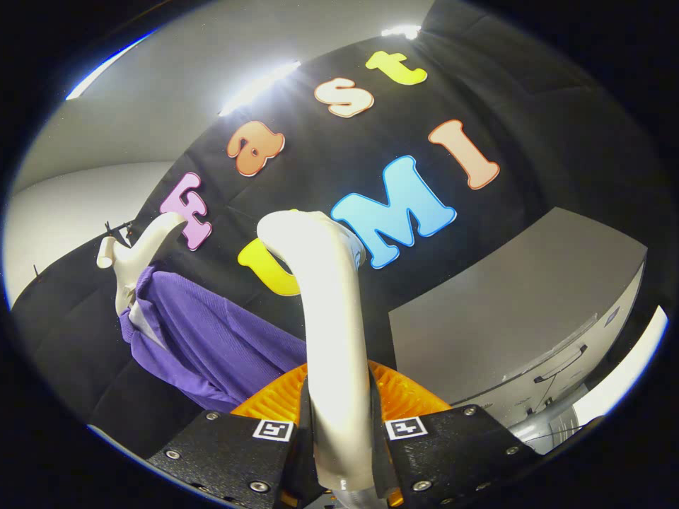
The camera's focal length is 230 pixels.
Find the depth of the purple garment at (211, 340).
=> 26.7 centimetres or so.
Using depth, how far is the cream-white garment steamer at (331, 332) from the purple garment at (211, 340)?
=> It's about 25.3 centimetres.
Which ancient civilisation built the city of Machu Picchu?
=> The Inca
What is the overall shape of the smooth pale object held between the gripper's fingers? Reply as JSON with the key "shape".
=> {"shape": "long rounded tube with a bent top end"}
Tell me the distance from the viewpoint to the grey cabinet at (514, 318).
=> The grey cabinet at (514, 318) sits about 26.9 centimetres away.
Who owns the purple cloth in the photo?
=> The photo can't show who owns the purple cloth.
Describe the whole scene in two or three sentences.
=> A wide-angle fisheye view shows a gripper with orange fingers holding a smooth, cream-white object. Behind it, colourful cut-out letters are fixed to a black backdrop, with a purple cloth draped on a white support at the left. A grey-topped cabinet stands at the right, and bright lights shine overhead.
